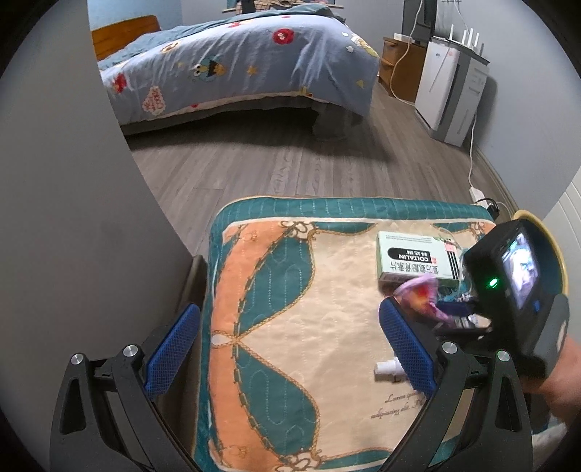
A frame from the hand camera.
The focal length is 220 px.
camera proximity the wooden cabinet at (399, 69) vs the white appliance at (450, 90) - the white appliance
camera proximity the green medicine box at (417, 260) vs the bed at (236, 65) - the green medicine box
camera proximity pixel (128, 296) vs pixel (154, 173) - pixel (128, 296)
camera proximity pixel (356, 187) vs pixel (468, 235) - pixel (468, 235)
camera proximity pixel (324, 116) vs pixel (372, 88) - pixel (372, 88)
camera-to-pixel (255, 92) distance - 72.1cm
